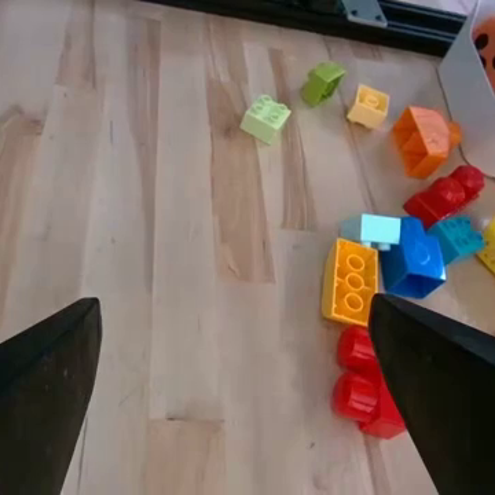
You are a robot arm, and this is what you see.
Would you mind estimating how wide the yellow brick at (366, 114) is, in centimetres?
roughly 3.3 cm
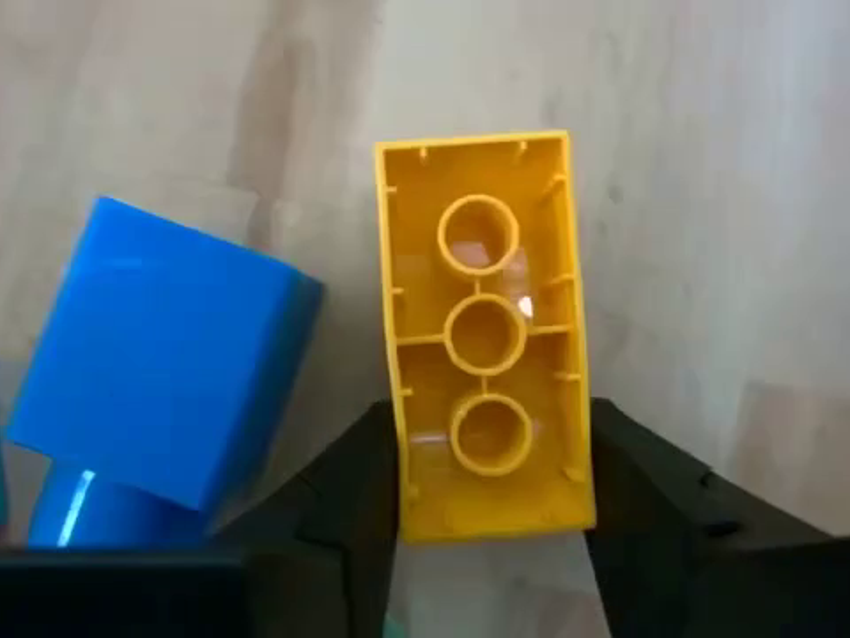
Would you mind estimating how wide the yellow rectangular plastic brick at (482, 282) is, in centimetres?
roughly 3.1 cm
